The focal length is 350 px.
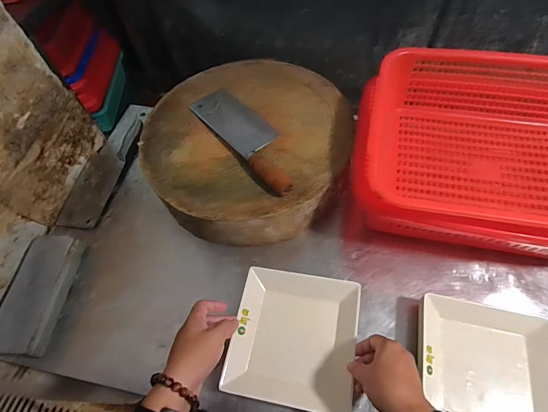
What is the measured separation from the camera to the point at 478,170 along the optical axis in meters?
0.636

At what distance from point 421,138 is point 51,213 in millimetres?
772

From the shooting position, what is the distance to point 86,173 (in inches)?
32.17

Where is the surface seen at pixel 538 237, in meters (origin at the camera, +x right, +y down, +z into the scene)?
(0.425, 0.050, 0.543)

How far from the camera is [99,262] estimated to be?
699mm

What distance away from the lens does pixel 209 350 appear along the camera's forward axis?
1.449 ft

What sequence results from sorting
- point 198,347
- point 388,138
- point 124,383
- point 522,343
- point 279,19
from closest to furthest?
point 198,347 < point 522,343 < point 124,383 < point 388,138 < point 279,19

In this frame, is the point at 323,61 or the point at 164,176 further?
the point at 323,61

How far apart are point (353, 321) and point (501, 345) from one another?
0.755 feet

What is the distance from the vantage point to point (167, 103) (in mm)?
735

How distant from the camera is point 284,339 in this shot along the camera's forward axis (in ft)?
1.828

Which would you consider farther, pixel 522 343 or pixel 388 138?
pixel 388 138

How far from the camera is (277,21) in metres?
1.606

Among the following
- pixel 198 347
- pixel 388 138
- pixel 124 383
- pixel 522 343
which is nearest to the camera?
pixel 198 347

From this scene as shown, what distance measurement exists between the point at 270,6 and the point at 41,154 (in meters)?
1.271

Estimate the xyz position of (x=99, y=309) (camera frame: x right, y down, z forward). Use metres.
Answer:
(-0.309, 0.183, 0.643)

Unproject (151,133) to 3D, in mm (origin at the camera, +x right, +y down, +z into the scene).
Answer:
(-244, -145, 698)

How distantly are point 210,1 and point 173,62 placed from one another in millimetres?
468

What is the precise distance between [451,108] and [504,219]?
26.6 cm

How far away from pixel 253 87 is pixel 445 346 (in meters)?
0.608

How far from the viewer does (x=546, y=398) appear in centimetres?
48.3

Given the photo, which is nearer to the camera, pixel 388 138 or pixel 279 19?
pixel 388 138

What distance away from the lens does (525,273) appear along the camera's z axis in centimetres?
60.8
